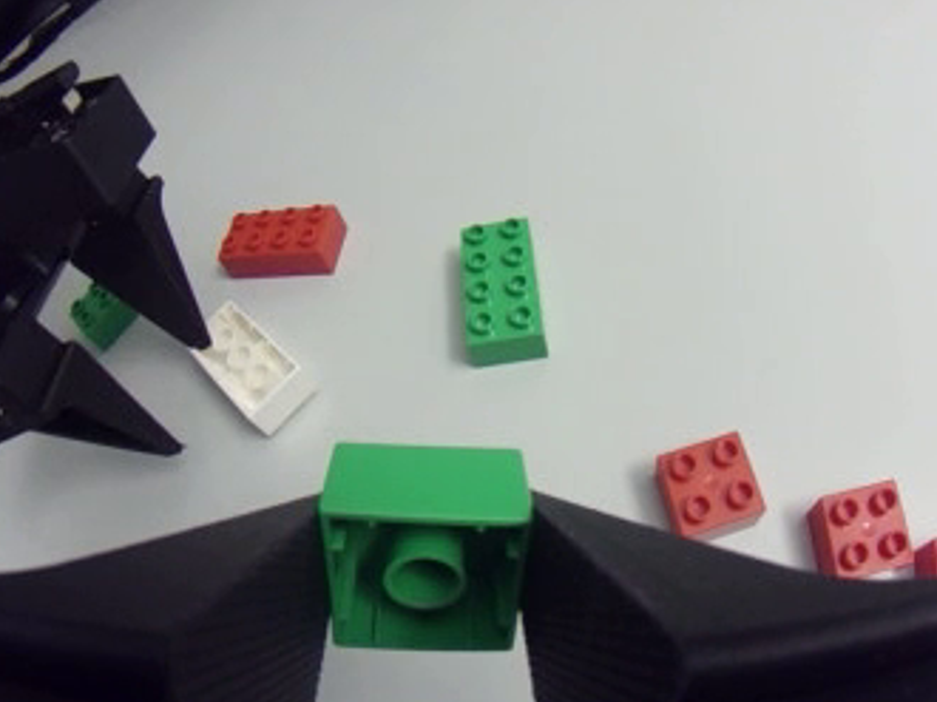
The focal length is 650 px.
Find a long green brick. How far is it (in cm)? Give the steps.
Location: (506, 288)
Opposite edges: (460, 297), (539, 286)
Span in pixels = sqrt((539 - 460)**2 + (297 - 286)**2) = 80 px
True span ~ 3.3 cm
Distance = focal length * true span / span in pixels = 650 * 3.3 / 80 = 26.8 cm
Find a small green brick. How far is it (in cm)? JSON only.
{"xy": [424, 490], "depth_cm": 9.7}
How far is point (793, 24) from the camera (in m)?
0.35
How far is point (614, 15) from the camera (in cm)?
39.0
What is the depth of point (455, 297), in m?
0.30
